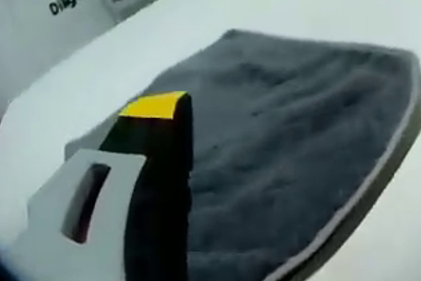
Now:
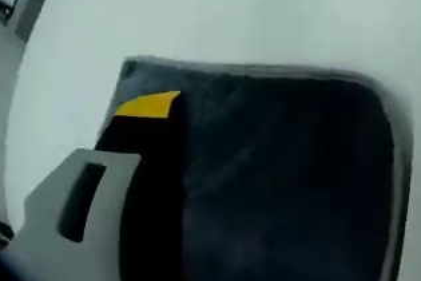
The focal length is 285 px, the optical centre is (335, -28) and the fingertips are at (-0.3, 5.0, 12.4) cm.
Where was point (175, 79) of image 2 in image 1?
[261, 43]
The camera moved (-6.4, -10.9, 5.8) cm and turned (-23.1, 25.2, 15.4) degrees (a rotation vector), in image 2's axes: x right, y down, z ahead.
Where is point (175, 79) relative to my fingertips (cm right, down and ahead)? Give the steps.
Same point in image 1: (261, 43)
Lens distortion: too large to triangulate
Estimated depth ≈ 24.6 cm
Right of the camera ≈ -16.5 cm
Down from the camera ≈ 11.0 cm
From the fingertips = (right, down, depth) - fingertips = (-16.5, 11.0, 24.6) - (-0.3, 5.0, 12.4) = (-16.2, 6.0, 12.2) cm
Between the fingers? no
